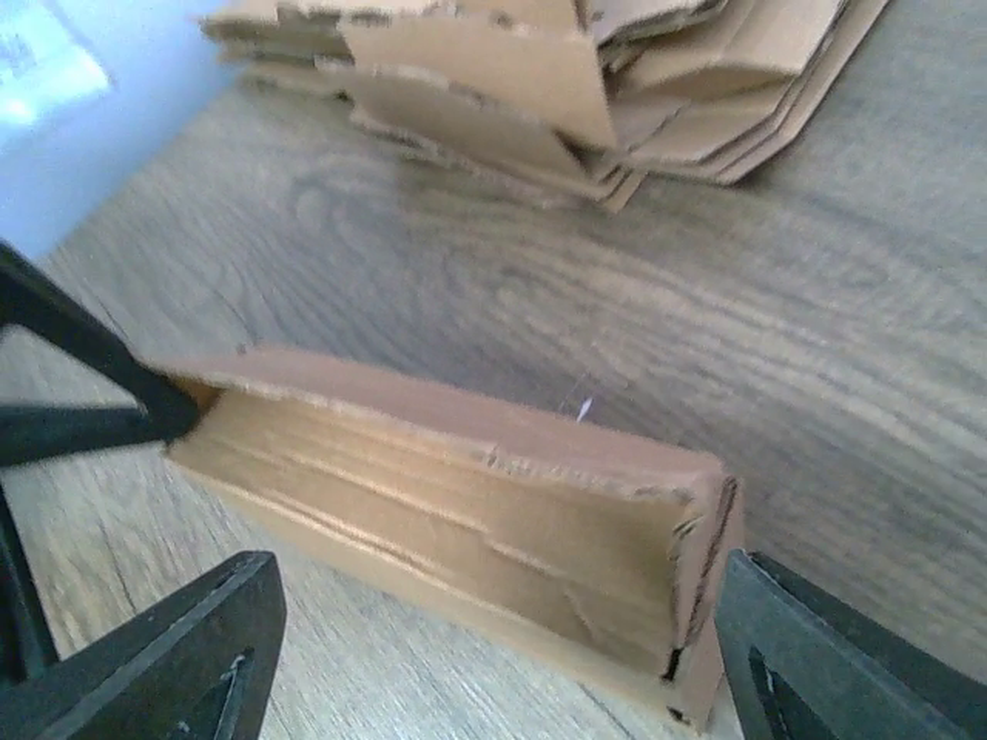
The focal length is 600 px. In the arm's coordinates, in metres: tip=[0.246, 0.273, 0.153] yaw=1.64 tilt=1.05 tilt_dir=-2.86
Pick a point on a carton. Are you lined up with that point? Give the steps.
Carton: pixel (566, 538)
Where the gripper would land if lowered vertically: (573, 633)
Offset right in the image ~ 0.001 m
Offset up in the image ~ 0.022 m
Image right, in the arm's axes = (cos(yaw), sin(yaw)) = (cos(1.64), sin(1.64)) = (-0.069, 0.998)
Image up, in the arm's axes = (-sin(yaw), cos(yaw)) = (-0.998, -0.069)
Move = offset right * image right + offset up * image up = 0.001 * (-0.069, 0.998) + 0.022 * (-0.998, -0.069) = (-0.022, -0.001) m
Target = tip + move = (0.246, 0.273) + (-0.022, -0.001) = (0.224, 0.272) m
Distance to move = sqrt((-0.022)**2 + (-0.001)**2) = 0.022 m
Lined up (within 0.02 m)? 0.022 >= 0.02, so no
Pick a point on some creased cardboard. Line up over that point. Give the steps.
Creased cardboard: pixel (762, 42)
Where the gripper would land if lowered vertically: (573, 633)
Offset right in the image ~ 0.100 m
Offset up in the image ~ 0.274 m
Image right, in the arm's axes = (cos(yaw), sin(yaw)) = (cos(1.64), sin(1.64)) = (-0.069, 0.998)
Image up, in the arm's axes = (-sin(yaw), cos(yaw)) = (-0.998, -0.069)
Move = offset right * image right + offset up * image up = 0.100 * (-0.069, 0.998) + 0.274 * (-0.998, -0.069) = (-0.280, 0.081) m
Target = tip + move = (0.246, 0.273) + (-0.280, 0.081) = (-0.034, 0.354) m
Distance to move = sqrt((-0.280)**2 + 0.081**2) = 0.291 m
Lined up to begin with (within 0.02 m)? 0.291 >= 0.02, so no
